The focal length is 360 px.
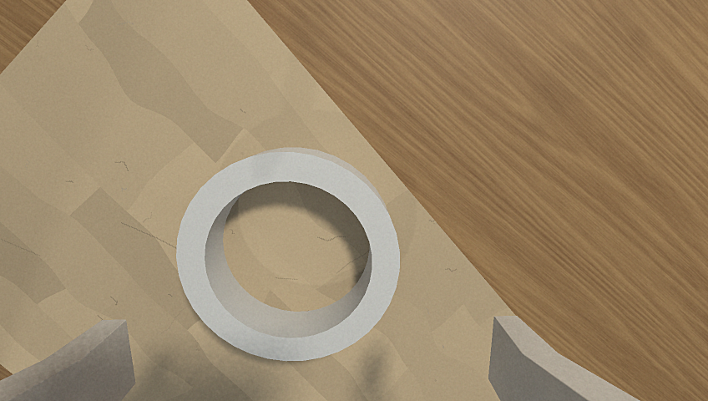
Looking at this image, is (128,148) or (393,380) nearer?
(128,148)

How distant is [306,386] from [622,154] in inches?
8.22

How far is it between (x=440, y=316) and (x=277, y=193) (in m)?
0.110

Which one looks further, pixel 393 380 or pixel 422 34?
pixel 393 380

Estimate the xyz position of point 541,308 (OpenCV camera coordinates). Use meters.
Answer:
(0.104, 0.060, 0.199)

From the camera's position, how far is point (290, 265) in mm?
189

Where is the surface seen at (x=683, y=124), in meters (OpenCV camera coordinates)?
(0.162, -0.037, 0.177)

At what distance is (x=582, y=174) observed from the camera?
182mm

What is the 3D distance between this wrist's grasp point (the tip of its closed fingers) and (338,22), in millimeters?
140

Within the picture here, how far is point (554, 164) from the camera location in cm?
18.1

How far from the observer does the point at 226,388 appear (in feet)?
0.676

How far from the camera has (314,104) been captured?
0.171 m

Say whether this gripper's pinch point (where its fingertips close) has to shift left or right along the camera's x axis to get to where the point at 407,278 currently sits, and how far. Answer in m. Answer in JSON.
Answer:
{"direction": "right", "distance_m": 0.040}

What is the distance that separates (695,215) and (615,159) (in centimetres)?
5.5

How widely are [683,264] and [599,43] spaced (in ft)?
0.418

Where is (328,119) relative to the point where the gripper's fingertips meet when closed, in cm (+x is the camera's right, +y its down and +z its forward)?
(-0.1, -8.1, 7.2)

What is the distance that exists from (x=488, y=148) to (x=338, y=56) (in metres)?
0.086

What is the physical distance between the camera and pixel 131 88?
16.9cm

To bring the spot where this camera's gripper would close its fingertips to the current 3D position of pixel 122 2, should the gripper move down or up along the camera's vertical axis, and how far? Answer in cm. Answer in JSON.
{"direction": "up", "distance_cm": 13.0}

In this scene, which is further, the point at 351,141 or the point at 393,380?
the point at 393,380

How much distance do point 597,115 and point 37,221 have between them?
0.935 ft

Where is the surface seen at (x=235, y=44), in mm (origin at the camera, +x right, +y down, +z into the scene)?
(-54, -71, 165)

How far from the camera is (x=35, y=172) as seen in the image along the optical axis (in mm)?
177

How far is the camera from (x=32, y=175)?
17.8 centimetres

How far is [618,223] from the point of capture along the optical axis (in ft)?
0.618
